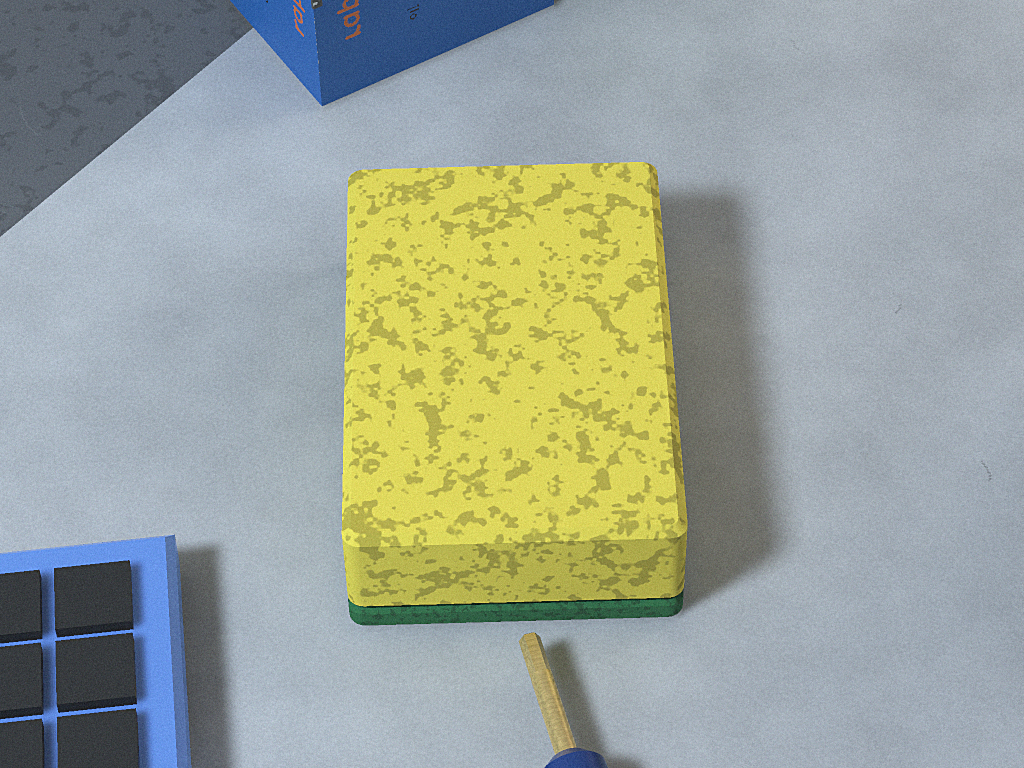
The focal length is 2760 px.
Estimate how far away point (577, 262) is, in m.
0.622
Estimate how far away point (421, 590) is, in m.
0.584
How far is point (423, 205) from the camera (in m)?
0.634
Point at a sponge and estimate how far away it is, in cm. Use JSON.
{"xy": [510, 397], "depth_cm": 59.6}
